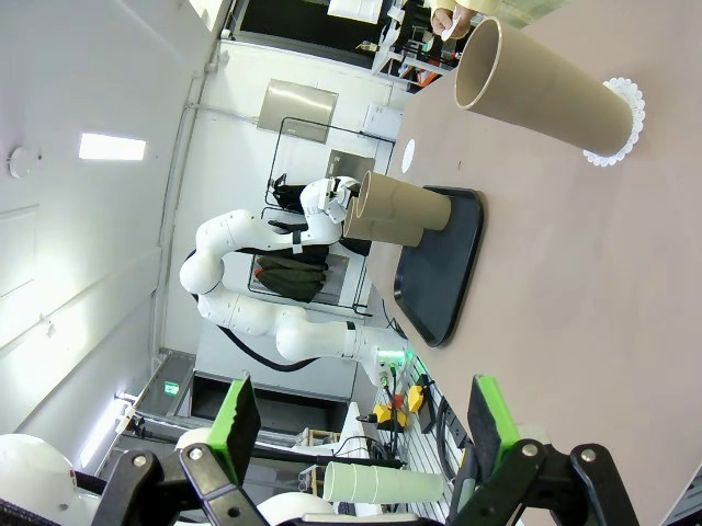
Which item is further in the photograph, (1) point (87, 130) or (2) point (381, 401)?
(1) point (87, 130)

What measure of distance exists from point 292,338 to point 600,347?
864mm

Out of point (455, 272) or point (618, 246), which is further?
point (455, 272)

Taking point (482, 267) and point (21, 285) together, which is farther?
point (21, 285)

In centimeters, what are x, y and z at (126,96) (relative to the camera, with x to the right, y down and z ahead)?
(-172.8, -136.3, 246.1)

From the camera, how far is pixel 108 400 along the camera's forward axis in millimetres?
3269

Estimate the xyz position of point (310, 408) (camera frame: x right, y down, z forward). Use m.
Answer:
(-0.588, 1.791, 5.186)

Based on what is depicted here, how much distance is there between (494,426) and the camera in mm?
101

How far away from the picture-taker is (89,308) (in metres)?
2.664

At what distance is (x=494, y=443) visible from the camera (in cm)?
9.9

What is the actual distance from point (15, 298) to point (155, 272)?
2263 mm

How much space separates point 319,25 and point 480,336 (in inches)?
179.91

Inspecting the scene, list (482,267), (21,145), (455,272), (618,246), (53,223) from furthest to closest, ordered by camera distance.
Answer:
1. (53,223)
2. (21,145)
3. (455,272)
4. (482,267)
5. (618,246)

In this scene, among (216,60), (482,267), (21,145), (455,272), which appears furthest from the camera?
(216,60)

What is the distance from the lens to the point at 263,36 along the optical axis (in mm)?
3872

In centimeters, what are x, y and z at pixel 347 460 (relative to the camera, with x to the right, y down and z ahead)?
(-1.6, 41.4, 82.8)

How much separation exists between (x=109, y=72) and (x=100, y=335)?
214.4 centimetres

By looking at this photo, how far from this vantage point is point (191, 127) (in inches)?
154.57

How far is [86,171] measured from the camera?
2254 millimetres

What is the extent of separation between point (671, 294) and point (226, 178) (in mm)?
4390

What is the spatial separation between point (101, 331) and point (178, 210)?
68.44 inches

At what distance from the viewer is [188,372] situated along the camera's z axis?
4.602 metres

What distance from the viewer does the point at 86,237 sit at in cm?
245.8
